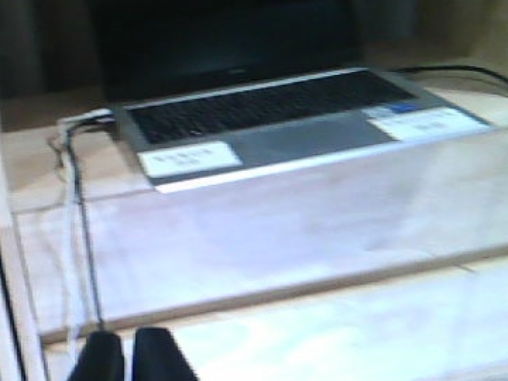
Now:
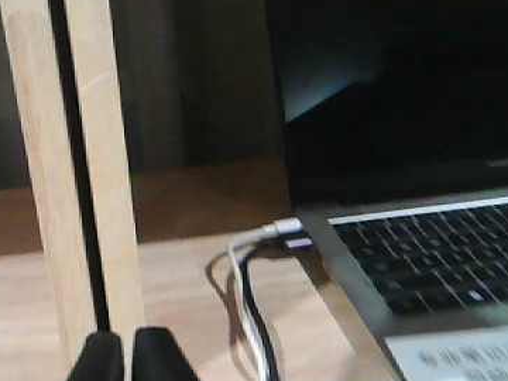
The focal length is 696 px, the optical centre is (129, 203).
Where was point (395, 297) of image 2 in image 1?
[152, 136]
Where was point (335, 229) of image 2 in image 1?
[127, 111]
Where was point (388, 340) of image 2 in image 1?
[139, 153]
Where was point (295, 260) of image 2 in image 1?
[103, 131]
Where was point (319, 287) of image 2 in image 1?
[114, 142]
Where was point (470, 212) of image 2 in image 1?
[208, 98]
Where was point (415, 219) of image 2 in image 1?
[176, 103]
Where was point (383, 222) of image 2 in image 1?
[157, 106]
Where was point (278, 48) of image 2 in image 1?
[90, 0]
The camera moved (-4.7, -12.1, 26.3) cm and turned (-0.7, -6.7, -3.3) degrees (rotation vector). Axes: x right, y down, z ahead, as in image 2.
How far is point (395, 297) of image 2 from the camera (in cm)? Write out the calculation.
Match in image 1: (152, 136)
Lens distortion: small
With the camera's turn undone = (152, 136) rotated by (0.7, 6.7, 3.3) degrees = (238, 130)
Parallax in y = 130 - 297 = -167 px
Pixels from centre = 130 - 203 = -73 px
Depth = (focal length · move down - pixels from centre · move ahead) / parallax = (696 · (-12.1) - (-73) · 26.3) / (-167) = (-8421.6 - (-1919.9)) / (-167) = -6501.7 / (-167) = 38.9 cm
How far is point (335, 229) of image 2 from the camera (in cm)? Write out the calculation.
Match in image 1: (127, 111)
Lens distortion: small
With the camera's turn undone = (127, 111) rotated by (0.7, 6.7, 3.3) degrees = (214, 104)
Parallax in y = 104 - 229 = -125 px
Pixels from centre = 104 - 203 = -99 px
Depth = (focal length · move down - pixels from centre · move ahead) / parallax = (696 · (-12.1) - (-99) · 26.3) / (-125) = (-8421.6 - (-2603.7)) / (-125) = -5817.9 / (-125) = 46.5 cm
